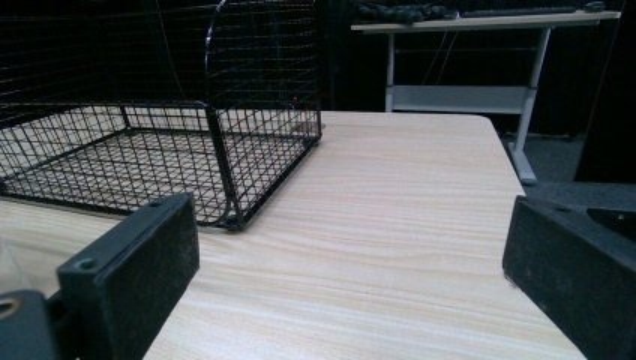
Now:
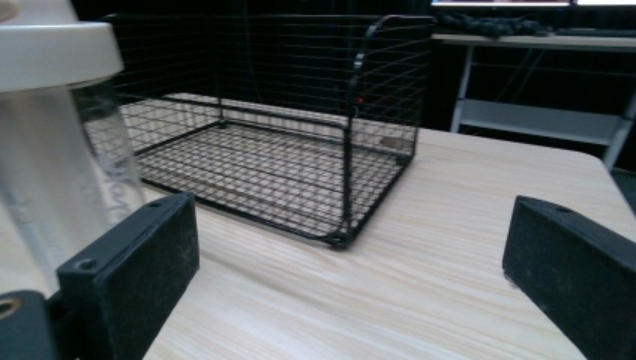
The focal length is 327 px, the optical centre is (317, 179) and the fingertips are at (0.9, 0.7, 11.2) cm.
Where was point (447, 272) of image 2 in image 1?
[340, 235]
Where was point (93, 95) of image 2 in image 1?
out of view
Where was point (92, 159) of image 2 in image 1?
out of view
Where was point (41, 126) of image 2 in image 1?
out of view
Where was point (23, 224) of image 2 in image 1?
out of view
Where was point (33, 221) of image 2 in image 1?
out of view
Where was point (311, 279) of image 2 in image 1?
[202, 265]
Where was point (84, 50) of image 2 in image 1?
out of view
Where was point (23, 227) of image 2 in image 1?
out of view
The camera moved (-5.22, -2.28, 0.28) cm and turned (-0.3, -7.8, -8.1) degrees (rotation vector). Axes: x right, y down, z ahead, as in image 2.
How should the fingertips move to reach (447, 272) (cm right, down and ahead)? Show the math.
Match in image 1: (340, 235)
Lens distortion: small
Without the rotation = (340, 235) rotated by (0.3, 7.8, 8.1) degrees = (377, 240)
Shift in x = 377 − 447 = -70 px
Pixels from centre = 377 − 317 = 60 px
Depth = (focal length × move right − pixels from centre × move ahead) ÷ shift = (327 × (-5.22) − 60 × 0.28) ÷ (-70) = (-1706.94 − 16.8) ÷ (-70) = -1723.74 ÷ (-70) = 24.6 cm
Right of the camera = (x − centre x) × depth ÷ focal length = (447 − 317) × 24.6 ÷ 327 = 9.8 cm
Down from the camera = (y − centre y) × depth ÷ focal length = (272 − 179) × 24.6 ÷ 327 = 7.0 cm
Offset = (right, down, depth) − fingertips = (9.8, 7.0, 24.6) − (0.9, 0.7, 11.2) = (8.9, 6.3, 13.4) cm
Would the fingertips close on that exact spot? no
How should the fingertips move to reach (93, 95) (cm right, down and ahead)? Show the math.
Match in image 1: out of view, so can't triangulate
Estimated depth ≈ 13.7 cm
Right of the camera = (x − centre x) × depth ÷ focal length = (93 − 317) × 13.7 ÷ 327 = -9.4 cm
Down from the camera = (y − centre y) × depth ÷ focal length = (95 − 179) × 13.7 ÷ 327 = -3.5 cm
Offset = (right, down, depth) − fingertips = (-9.4, -3.5, 13.7) − (0.9, 0.7, 11.2) = (-10.3, -4.2, 2.5) cm
Would the fingertips close on that exact spot? no
